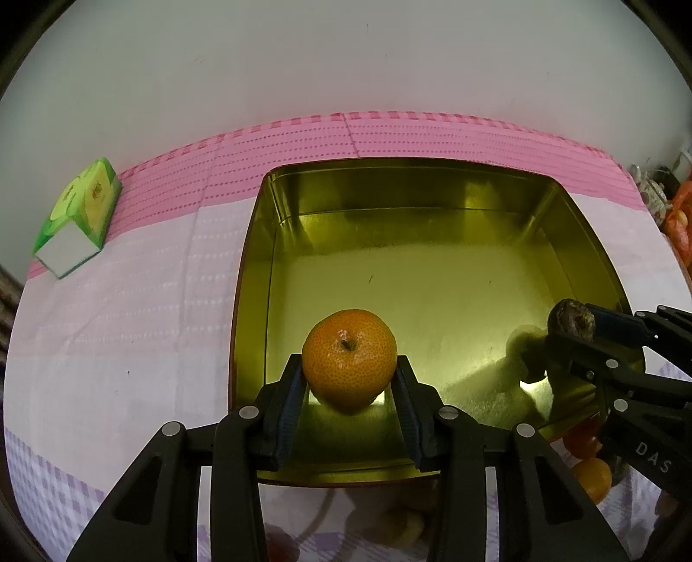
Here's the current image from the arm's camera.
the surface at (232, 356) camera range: 10cm
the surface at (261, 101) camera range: 26cm
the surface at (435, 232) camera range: 19cm
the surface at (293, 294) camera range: 17cm
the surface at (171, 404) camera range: 13cm
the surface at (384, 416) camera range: 13cm
